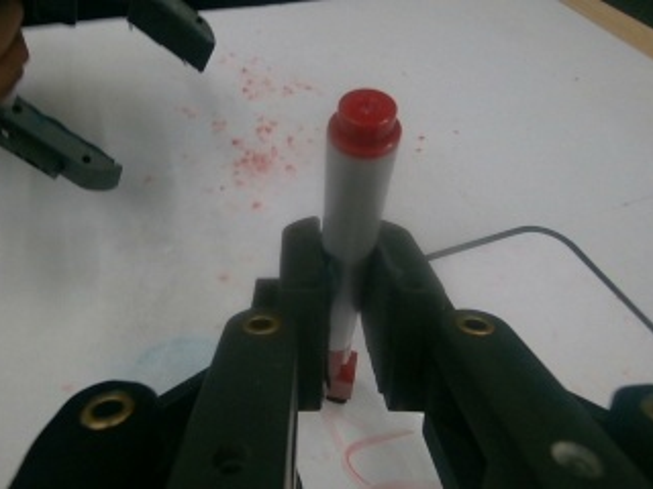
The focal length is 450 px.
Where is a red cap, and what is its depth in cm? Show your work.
Pixel: (364, 129)
Edge pixels: (329, 123), (398, 123)
Span in pixels = 398 − 329 = 69 px
Real span ≈ 1.1 cm
Depth = focal length × real span / span in pixels = 450 × 1.1 / 69 = 7.2 cm
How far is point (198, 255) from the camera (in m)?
0.196
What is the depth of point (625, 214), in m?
0.228
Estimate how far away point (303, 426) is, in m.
0.149
